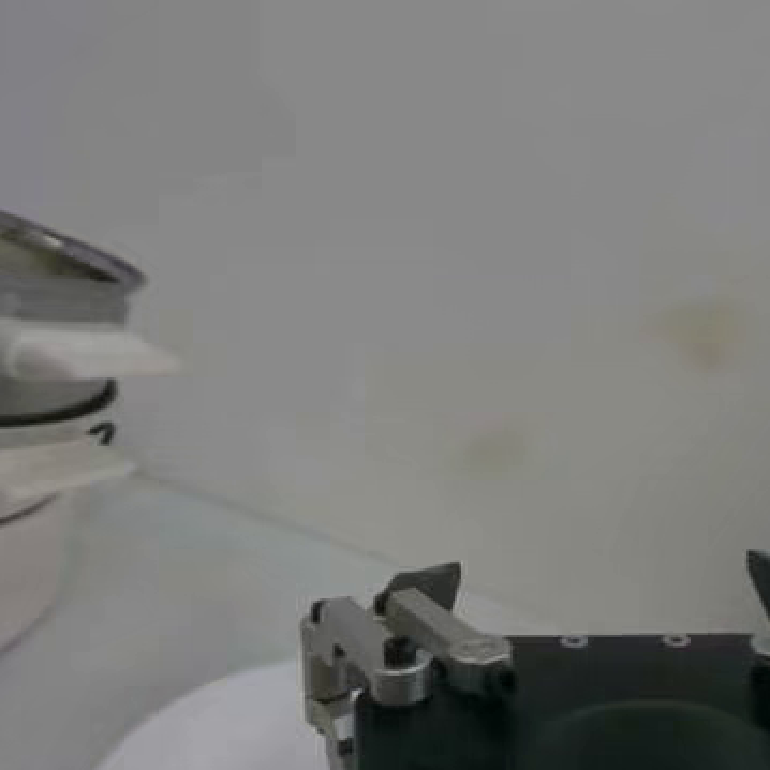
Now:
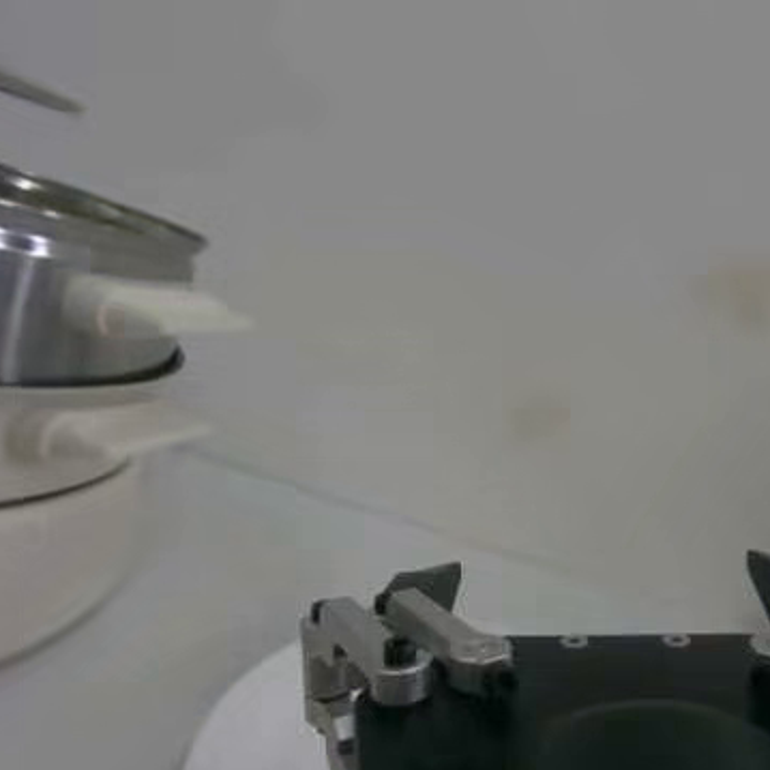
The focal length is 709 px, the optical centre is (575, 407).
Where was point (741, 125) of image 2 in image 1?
[700, 171]
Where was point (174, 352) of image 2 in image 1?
[106, 388]
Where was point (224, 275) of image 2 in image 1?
[186, 302]
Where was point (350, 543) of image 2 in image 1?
[297, 574]
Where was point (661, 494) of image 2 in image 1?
[615, 531]
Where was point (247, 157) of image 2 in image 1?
[214, 188]
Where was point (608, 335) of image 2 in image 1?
[564, 372]
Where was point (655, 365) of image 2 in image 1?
[611, 403]
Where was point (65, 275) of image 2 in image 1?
out of view
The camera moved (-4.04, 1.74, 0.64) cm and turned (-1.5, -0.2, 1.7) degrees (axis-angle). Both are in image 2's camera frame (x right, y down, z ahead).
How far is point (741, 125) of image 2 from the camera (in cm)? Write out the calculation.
Match in image 1: (700, 171)
Lens distortion: small
With the camera's turn undone = (700, 171) rotated by (1.5, 0.2, -1.7) degrees = (696, 146)
Parallax in x = 696 - 741 = -45 px
Pixels from centre = 696 - 575 = 121 px
Depth = (focal length × move right - pixels from centre × move ahead) / parallax = (709 × (-4.04) - 121 × 0.64) / (-45) = (-2864.36 - 77.44) / (-45) = -2941.8 / (-45) = 65.4 cm
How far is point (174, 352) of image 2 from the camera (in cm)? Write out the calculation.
Match in image 1: (106, 388)
Lens distortion: small
With the camera's turn undone = (106, 388) rotated by (1.5, 0.2, -1.7) degrees = (109, 383)
Parallax in x = 109 - 174 = -65 px
Pixels from centre = 109 - 575 = -466 px
Depth = (focal length × move right - pixels from centre × move ahead) / parallax = (709 × (-4.04) - (-466) × 0.64) / (-65) = (-2864.36 - (-298.24)) / (-65) = -2566.12 / (-65) = 39.5 cm
